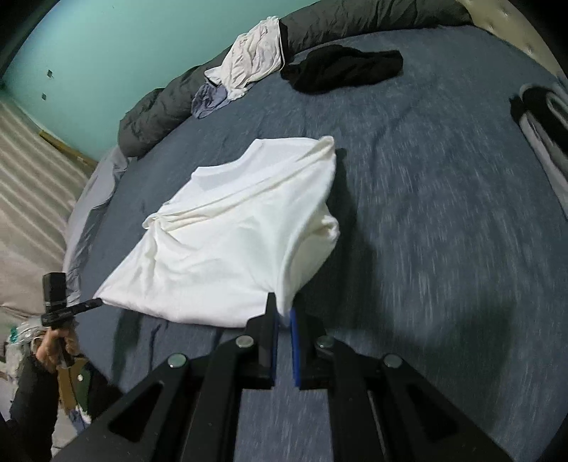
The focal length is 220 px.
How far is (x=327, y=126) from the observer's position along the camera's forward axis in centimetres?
33.9

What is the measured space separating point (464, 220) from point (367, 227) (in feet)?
0.386

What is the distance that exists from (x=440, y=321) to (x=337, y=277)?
11.9 cm

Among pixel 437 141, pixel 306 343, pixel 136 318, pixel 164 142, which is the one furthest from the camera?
pixel 164 142

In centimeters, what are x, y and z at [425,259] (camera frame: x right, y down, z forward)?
(14.4, 1.5, 18.7)

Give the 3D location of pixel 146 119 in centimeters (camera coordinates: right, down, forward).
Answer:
(-66.4, -61.0, 77.3)

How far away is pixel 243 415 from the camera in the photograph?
20.4cm

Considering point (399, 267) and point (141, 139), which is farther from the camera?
point (141, 139)

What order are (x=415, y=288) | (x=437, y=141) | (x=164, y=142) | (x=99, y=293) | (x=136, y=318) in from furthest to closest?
(x=164, y=142), (x=136, y=318), (x=99, y=293), (x=437, y=141), (x=415, y=288)

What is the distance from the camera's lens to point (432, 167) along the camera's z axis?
217 mm

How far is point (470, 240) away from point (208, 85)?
3.015 ft

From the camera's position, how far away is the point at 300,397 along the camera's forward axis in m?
0.189

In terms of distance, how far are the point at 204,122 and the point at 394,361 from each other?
83.0cm

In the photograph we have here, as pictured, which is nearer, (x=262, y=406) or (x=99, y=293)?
(x=262, y=406)

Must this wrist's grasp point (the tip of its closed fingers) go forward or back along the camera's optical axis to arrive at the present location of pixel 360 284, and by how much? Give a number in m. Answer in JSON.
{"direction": "forward", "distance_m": 0.082}

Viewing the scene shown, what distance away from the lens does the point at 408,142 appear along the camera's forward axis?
9.74 inches

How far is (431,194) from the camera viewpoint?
0.683 feet

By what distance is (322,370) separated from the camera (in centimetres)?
7.0

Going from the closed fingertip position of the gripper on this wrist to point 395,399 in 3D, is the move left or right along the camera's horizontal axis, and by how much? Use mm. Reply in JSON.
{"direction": "right", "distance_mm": 34}

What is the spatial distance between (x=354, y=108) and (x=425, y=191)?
0.725 ft

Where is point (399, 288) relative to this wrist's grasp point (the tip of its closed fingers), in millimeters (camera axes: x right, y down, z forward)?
(112, 6, 60)

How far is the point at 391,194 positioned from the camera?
0.773 feet

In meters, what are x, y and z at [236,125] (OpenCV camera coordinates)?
(-0.127, -0.321, 0.514)

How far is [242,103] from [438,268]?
2.192 feet

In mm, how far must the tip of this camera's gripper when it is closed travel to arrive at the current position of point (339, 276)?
114

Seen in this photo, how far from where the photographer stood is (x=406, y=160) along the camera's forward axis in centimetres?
24.1

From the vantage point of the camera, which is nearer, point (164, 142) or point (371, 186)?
point (371, 186)
